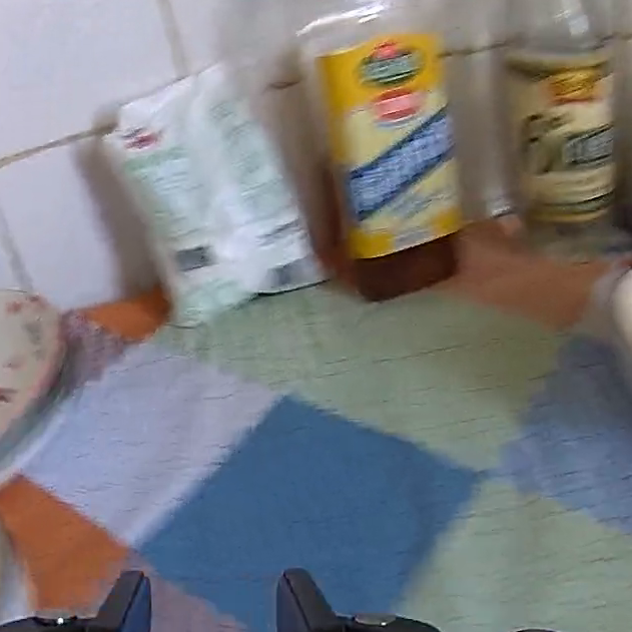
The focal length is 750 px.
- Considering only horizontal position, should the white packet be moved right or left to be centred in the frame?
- Right
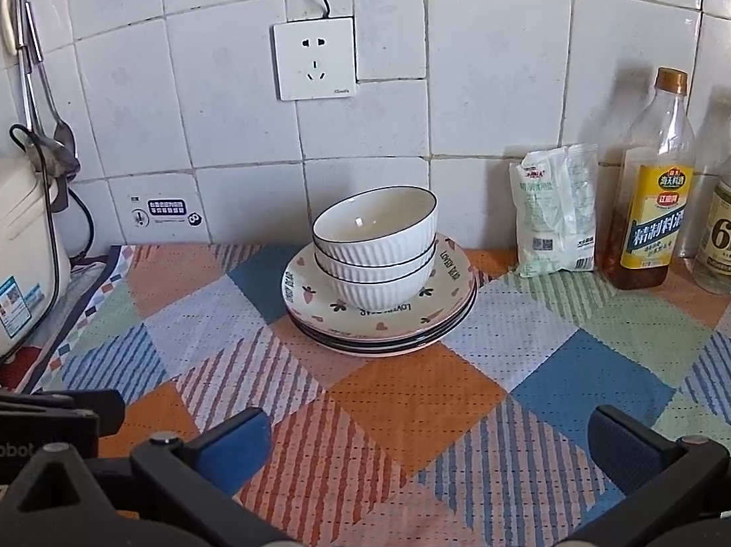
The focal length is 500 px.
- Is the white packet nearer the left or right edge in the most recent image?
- Right
